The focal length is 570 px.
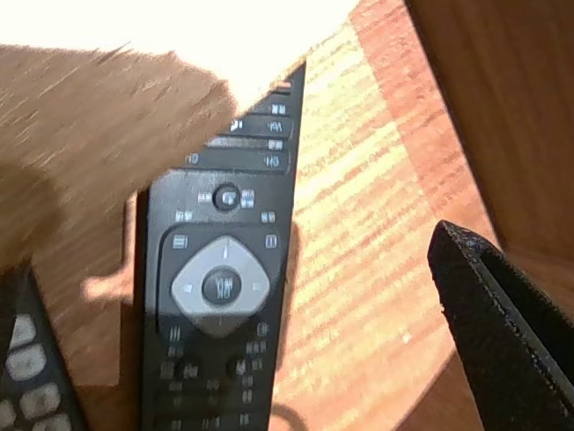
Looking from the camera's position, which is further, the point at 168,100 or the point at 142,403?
the point at 142,403

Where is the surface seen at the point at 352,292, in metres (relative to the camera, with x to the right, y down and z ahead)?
(0.026, 0.032, 0.245)

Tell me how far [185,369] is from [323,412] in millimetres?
78

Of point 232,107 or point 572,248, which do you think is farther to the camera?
point 572,248

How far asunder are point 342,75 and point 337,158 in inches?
1.21

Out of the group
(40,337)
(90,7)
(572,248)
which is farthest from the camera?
(572,248)

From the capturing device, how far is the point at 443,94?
9.64 inches

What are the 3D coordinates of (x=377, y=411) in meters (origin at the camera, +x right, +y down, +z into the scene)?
(0.038, 0.086, 0.257)

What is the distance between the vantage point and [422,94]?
0.24 metres

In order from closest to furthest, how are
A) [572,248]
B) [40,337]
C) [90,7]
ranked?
1. [90,7]
2. [40,337]
3. [572,248]

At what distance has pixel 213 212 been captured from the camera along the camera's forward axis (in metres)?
0.19

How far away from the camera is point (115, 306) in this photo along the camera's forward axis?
194 millimetres

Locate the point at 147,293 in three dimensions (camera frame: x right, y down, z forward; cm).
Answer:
(-4.7, 2.6, 18.6)

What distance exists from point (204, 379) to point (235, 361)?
1.3 cm

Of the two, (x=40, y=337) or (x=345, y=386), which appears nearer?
(x=40, y=337)

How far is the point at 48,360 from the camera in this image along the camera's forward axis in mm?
173

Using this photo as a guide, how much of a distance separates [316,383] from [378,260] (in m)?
0.06

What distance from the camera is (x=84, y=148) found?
10.2 centimetres

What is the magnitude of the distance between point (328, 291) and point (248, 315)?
48 millimetres

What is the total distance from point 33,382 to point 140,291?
46 mm

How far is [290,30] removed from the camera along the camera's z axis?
11.6 centimetres

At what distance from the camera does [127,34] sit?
0.10 meters

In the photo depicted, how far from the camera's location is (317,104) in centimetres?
22.4
